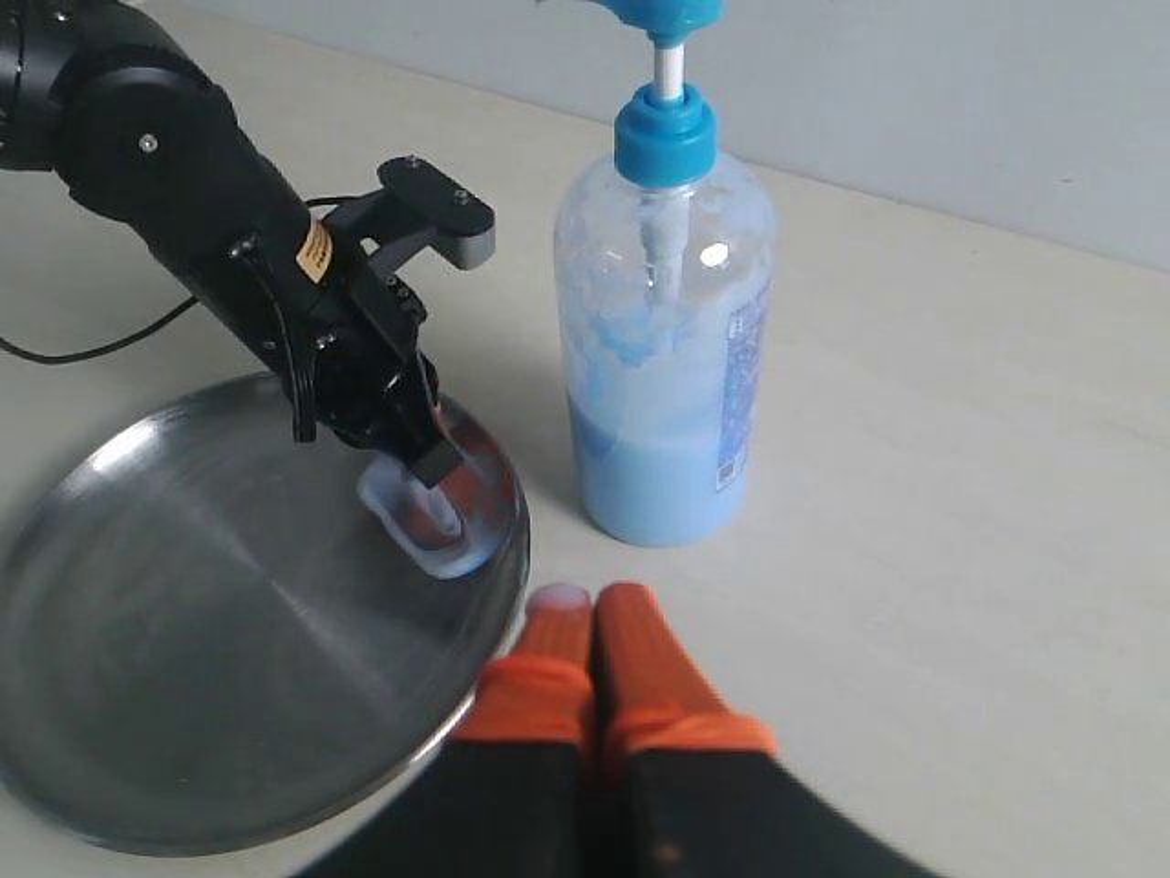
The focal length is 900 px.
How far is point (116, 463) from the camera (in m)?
0.497
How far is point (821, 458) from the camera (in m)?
0.487
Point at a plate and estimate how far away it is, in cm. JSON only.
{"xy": [181, 621], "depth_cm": 43.9}
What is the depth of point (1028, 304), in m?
0.559
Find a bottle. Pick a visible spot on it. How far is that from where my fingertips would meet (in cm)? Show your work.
Where the fingertips would meet: at (592, 656), depth ≈ 12.0 cm
Bottle: at (662, 348), depth ≈ 35.0 cm
Forward = object depth - fingertip depth = 35.0 - 12.0 = 23.0 cm
Right of the fingertips ≈ 3.0 cm
Down from the fingertips ≈ -5.5 cm
Distance = √(forward² + right² + down²) = √(23.0² + 3.0² + (-5.5)²) = 23.8 cm
